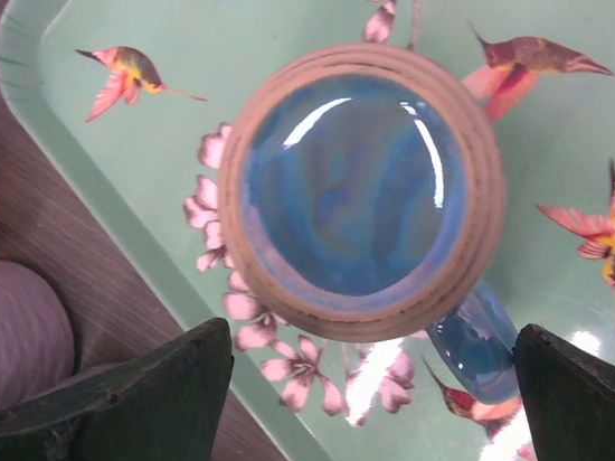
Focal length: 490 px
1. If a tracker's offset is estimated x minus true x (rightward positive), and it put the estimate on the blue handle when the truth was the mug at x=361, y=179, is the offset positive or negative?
Positive.
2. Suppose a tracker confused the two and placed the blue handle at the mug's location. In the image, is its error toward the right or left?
Left.
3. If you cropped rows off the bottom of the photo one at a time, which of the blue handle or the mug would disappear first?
The blue handle.
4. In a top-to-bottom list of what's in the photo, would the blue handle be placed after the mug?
Yes.
